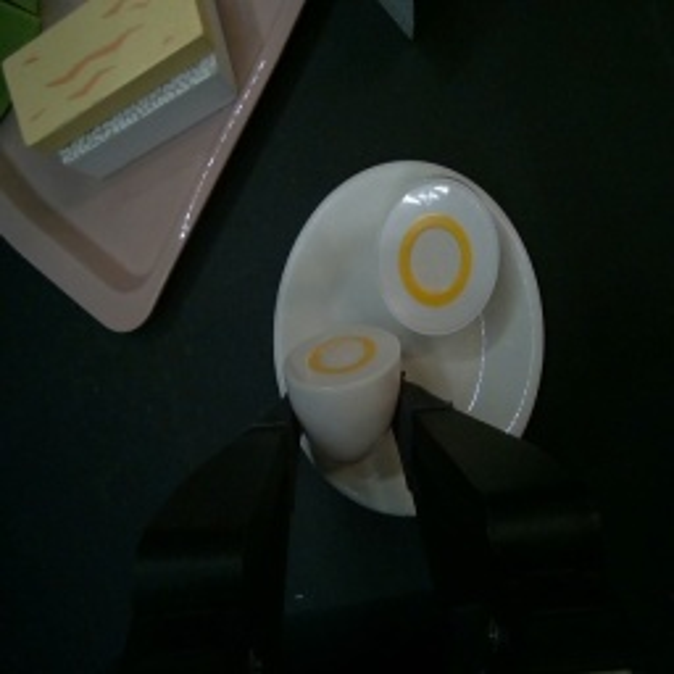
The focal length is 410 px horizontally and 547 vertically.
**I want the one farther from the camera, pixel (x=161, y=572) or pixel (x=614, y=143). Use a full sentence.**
Of pixel (x=161, y=572) and pixel (x=614, y=143), the camera is farther from pixel (x=614, y=143).

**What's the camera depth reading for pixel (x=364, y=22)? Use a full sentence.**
The depth of pixel (x=364, y=22) is 15.8 cm.

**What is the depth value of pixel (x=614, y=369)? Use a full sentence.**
Pixel (x=614, y=369) has a depth from the camera of 14.9 cm.

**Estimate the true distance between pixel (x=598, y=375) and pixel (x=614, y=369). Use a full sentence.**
In the real scene, pixel (x=598, y=375) and pixel (x=614, y=369) are separated by 0.6 cm, point to point.

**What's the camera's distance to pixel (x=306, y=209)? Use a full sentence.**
Pixel (x=306, y=209) is at a depth of 16.5 cm.

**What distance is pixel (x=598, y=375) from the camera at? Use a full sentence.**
The depth of pixel (x=598, y=375) is 15.0 cm.

